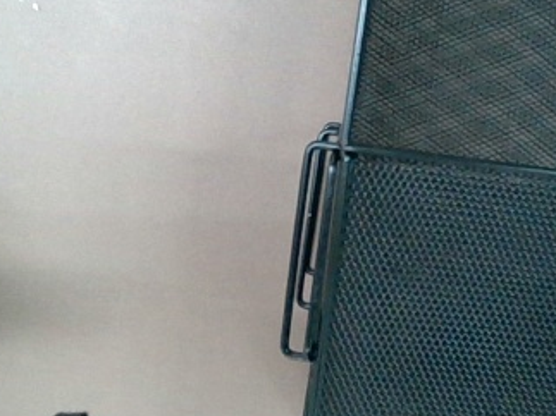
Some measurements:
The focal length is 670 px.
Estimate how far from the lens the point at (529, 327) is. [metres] 0.396 m
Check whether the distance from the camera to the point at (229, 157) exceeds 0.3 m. yes
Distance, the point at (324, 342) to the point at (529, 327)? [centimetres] 18.7 cm
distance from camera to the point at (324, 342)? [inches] 10.5 in
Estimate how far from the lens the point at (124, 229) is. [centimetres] 40.9 cm
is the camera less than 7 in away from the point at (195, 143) no
